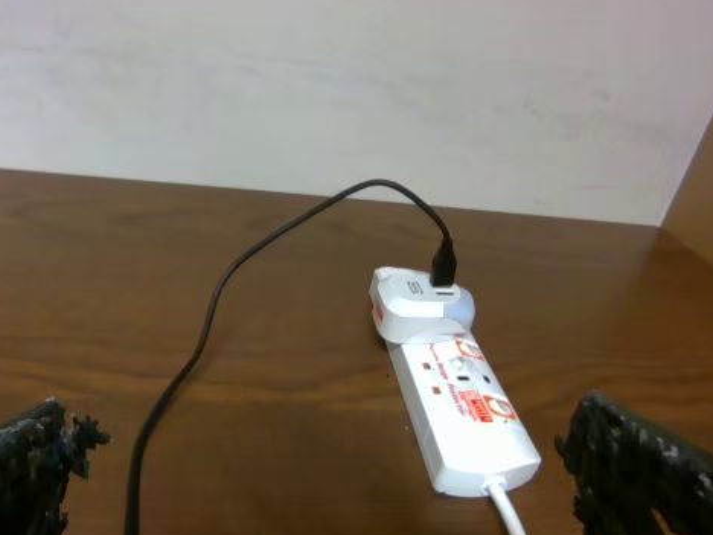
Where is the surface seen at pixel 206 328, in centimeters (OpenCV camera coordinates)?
(-10.9, 4.4, 35.0)

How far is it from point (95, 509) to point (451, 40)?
0.55 m

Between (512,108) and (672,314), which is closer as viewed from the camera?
(672,314)

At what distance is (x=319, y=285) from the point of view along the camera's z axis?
0.44 m

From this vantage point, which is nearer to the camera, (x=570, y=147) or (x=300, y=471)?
(x=300, y=471)

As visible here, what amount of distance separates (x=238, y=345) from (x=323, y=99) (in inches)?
12.99

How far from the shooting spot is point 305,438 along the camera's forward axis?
30.0 centimetres

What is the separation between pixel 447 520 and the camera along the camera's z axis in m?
0.27

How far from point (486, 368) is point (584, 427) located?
257 millimetres

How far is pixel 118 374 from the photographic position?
1.031ft

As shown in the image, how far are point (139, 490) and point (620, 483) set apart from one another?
0.799 feet

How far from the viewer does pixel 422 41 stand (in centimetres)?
55.2

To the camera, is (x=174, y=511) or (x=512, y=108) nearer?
(x=174, y=511)

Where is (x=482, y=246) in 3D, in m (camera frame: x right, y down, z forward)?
(0.139, -0.024, 0.570)

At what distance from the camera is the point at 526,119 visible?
0.62 meters

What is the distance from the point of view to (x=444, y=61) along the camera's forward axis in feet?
1.86

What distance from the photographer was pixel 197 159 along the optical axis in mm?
581

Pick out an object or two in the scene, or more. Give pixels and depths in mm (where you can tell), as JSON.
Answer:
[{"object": "cable", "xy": [207, 316]}, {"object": "socket", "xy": [466, 404], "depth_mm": 310}, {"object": "pale wall", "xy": [284, 87], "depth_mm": 554}]
